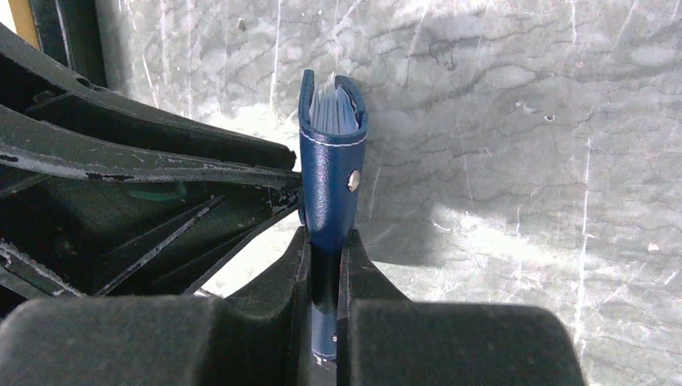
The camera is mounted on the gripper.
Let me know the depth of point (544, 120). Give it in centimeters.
about 12.5 cm
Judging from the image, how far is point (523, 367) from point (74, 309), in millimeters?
about 40 mm
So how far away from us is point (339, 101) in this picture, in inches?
about 4.8 in
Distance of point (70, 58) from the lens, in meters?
about 0.265 m
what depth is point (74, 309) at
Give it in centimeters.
about 3.3 cm
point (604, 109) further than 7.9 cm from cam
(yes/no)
yes
